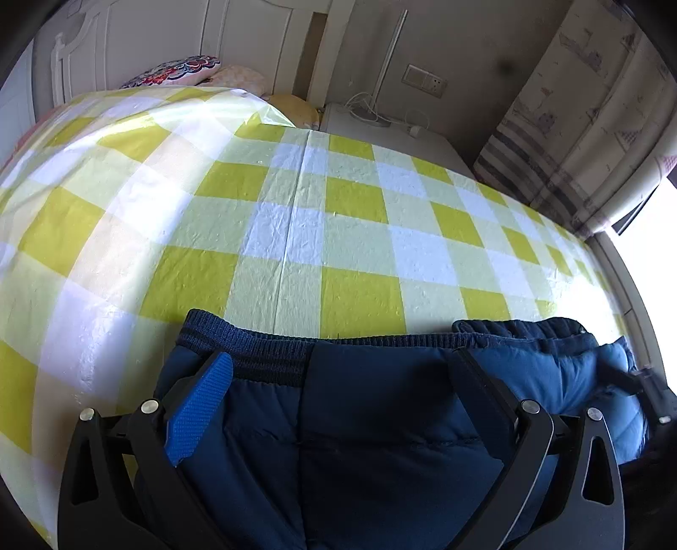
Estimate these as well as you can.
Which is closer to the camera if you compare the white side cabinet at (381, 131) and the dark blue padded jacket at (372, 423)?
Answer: the dark blue padded jacket
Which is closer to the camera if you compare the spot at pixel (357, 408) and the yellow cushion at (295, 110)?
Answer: the spot at pixel (357, 408)
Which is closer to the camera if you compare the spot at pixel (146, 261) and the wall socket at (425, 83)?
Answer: the spot at pixel (146, 261)
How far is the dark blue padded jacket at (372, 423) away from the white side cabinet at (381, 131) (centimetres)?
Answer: about 83.2 cm
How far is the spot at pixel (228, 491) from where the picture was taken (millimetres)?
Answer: about 83 mm
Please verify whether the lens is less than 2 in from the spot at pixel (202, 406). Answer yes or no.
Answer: no
